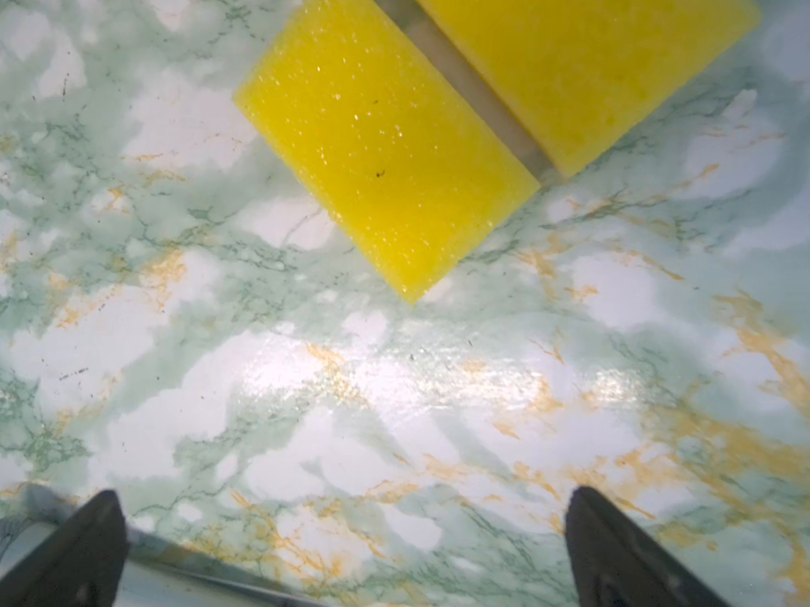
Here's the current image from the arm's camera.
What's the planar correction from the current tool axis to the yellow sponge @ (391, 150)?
Right 21 millimetres; up 40 millimetres.
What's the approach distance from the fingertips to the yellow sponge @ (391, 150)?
117 millimetres.
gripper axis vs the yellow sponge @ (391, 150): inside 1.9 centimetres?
no
